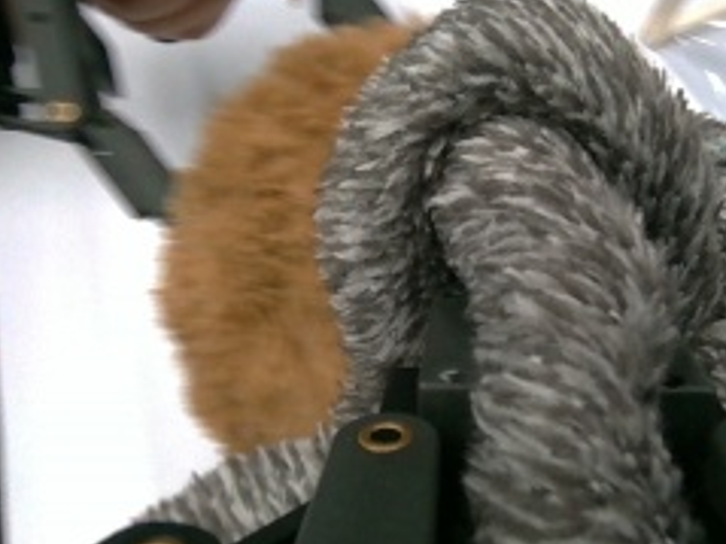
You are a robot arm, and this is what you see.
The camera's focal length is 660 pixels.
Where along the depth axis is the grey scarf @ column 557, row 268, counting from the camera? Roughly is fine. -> Measured from the camera, the grey scarf @ column 557, row 268 is 8 centimetres away.
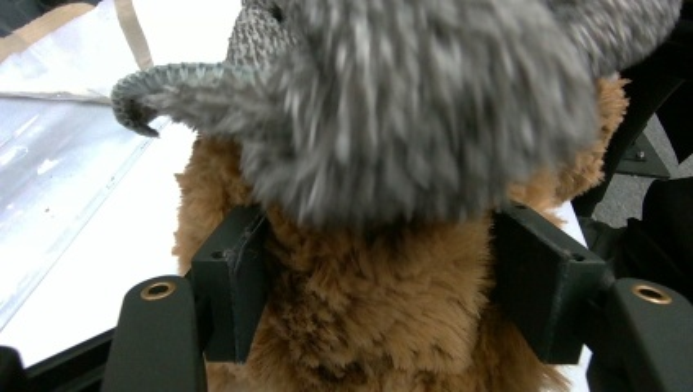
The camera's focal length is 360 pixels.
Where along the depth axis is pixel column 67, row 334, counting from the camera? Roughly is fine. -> Measured from the camera, pixel column 67, row 334 is 17 centimetres away.
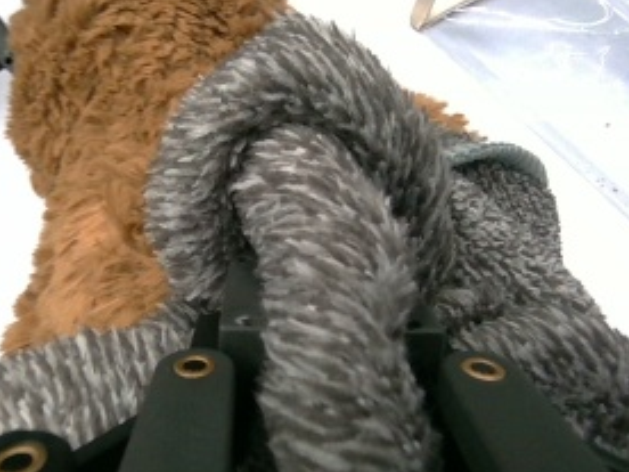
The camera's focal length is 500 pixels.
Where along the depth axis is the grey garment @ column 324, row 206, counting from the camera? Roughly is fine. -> Measured from the camera, the grey garment @ column 324, row 206 is 8 centimetres away.
